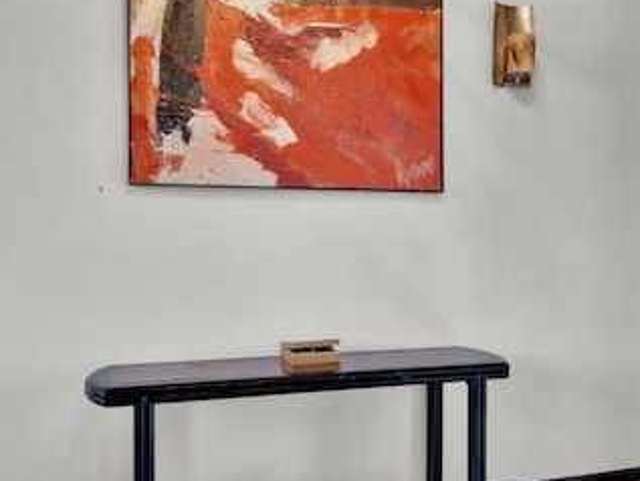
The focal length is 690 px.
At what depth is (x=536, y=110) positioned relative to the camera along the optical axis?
3161 mm

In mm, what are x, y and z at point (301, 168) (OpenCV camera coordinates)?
(-70, -299, 2829)

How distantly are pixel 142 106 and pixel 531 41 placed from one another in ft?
5.66

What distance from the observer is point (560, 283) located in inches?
127

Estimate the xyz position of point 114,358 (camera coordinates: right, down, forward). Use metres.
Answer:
(-0.77, 0.44, 2.67)

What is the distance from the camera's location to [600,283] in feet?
10.8

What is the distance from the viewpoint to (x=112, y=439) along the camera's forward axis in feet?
8.81

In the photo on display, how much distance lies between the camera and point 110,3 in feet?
8.59

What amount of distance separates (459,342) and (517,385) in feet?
1.23

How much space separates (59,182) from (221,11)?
0.91 meters

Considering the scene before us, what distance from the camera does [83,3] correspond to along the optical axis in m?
2.59

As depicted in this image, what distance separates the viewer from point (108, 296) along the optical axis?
105 inches

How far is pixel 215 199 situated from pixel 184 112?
0.36 metres

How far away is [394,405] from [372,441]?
179mm

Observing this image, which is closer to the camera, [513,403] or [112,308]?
[112,308]

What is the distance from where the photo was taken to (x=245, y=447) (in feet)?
9.25

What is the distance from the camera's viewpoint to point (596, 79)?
10.7 ft

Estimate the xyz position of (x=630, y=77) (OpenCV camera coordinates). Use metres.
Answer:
(1.55, -0.81, 3.31)

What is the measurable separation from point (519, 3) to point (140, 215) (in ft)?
6.44

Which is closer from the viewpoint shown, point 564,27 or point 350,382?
point 350,382

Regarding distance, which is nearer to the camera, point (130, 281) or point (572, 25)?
point (130, 281)
